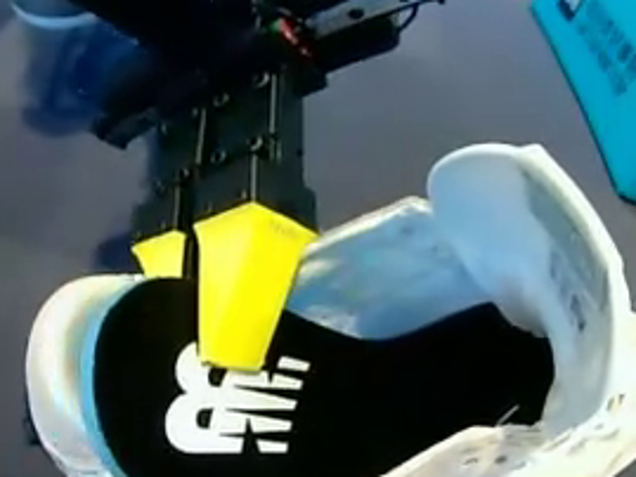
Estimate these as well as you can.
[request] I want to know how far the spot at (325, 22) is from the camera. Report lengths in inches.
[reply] Estimated at 5.5 in.
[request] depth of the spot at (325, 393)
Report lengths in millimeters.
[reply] 167 mm or so.
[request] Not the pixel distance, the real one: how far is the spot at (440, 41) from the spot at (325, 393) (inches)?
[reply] Approximately 15.6 in.
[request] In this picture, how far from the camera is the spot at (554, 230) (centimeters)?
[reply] 10.7 cm from the camera.
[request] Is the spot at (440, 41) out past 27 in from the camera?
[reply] no
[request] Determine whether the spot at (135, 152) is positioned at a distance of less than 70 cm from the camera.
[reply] yes
